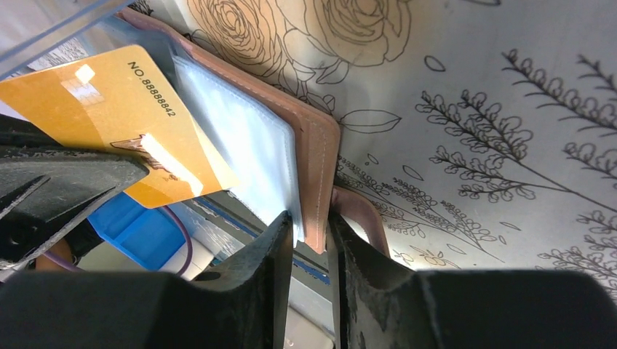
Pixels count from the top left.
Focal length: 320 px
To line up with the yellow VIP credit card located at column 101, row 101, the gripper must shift left.
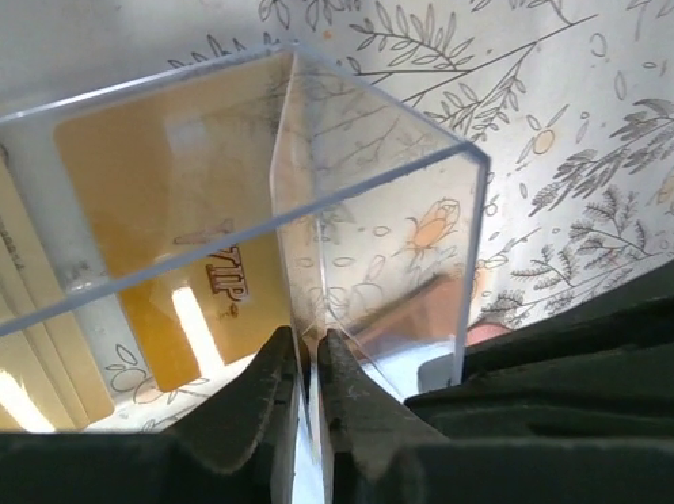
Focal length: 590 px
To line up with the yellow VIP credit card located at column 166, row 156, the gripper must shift left.
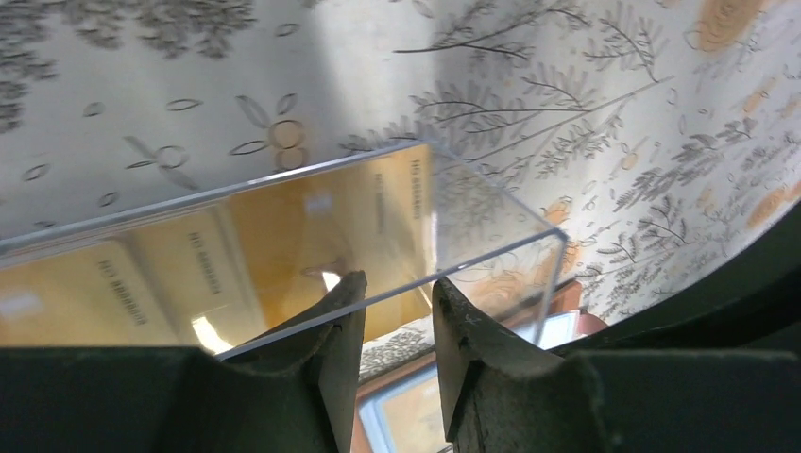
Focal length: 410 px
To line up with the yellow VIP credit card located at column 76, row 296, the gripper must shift left.
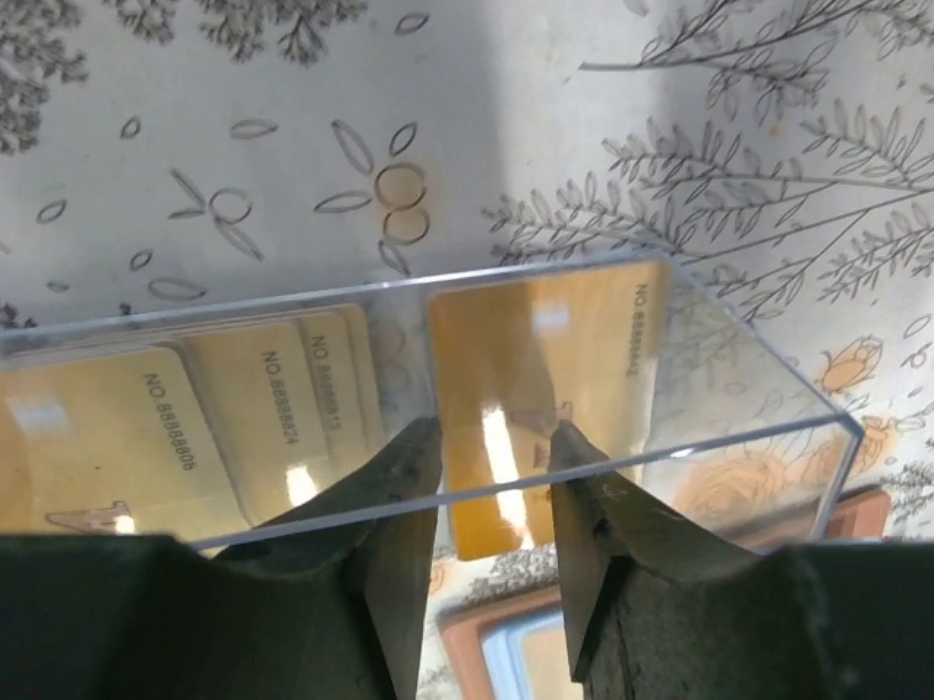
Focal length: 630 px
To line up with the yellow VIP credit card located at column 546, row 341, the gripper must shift right.
